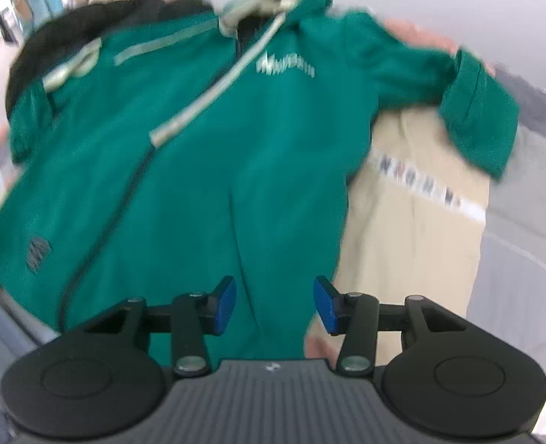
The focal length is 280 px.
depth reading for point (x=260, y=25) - 477mm
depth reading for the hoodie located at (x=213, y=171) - 312mm
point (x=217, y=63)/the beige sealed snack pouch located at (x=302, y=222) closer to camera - not found
